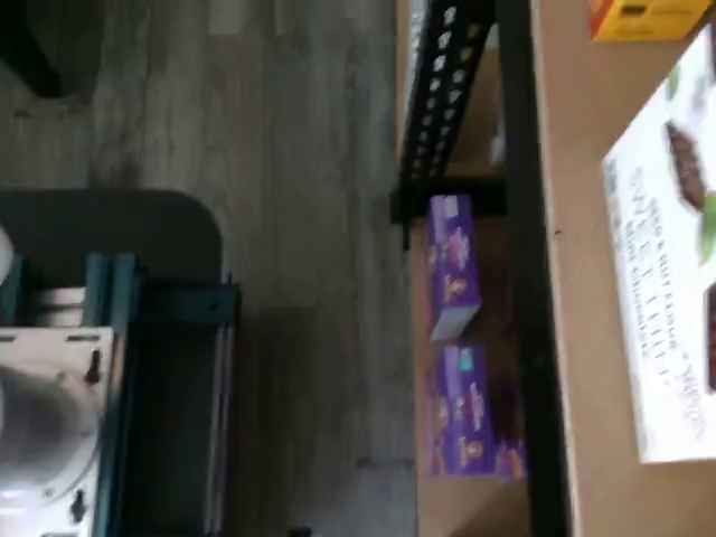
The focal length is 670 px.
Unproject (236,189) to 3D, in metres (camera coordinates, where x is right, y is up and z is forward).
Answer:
(-0.219, 0.152, 1.128)

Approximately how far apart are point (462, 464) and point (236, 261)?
1.736 ft

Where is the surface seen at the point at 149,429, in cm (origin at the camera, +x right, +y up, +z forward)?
(-22.0, -14.9, 68.3)

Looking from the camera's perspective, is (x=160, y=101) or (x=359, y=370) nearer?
(x=359, y=370)

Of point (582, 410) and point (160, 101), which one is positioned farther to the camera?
point (160, 101)

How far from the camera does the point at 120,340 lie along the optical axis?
634 millimetres

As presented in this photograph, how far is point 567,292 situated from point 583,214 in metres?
0.04

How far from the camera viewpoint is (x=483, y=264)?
1021 mm

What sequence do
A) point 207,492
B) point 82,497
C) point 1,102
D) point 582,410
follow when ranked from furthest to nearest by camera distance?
point 1,102 > point 207,492 > point 82,497 > point 582,410

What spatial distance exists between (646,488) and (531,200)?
15.1cm

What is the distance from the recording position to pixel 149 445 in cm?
67.8

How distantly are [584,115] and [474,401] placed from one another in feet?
1.52

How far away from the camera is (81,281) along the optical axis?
72.3 centimetres

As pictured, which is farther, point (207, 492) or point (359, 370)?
point (359, 370)

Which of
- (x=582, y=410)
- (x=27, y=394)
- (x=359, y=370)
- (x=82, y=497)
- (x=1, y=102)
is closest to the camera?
(x=582, y=410)

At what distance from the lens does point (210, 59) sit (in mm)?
1201

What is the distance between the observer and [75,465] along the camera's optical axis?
1.923ft

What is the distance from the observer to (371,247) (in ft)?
3.62

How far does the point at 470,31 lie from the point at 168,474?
20.68 inches

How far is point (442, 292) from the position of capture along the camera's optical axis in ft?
2.61

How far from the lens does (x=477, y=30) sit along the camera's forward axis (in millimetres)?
648

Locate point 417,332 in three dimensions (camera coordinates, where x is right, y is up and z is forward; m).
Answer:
(0.074, -0.077, 0.988)

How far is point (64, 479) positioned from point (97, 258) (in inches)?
8.18
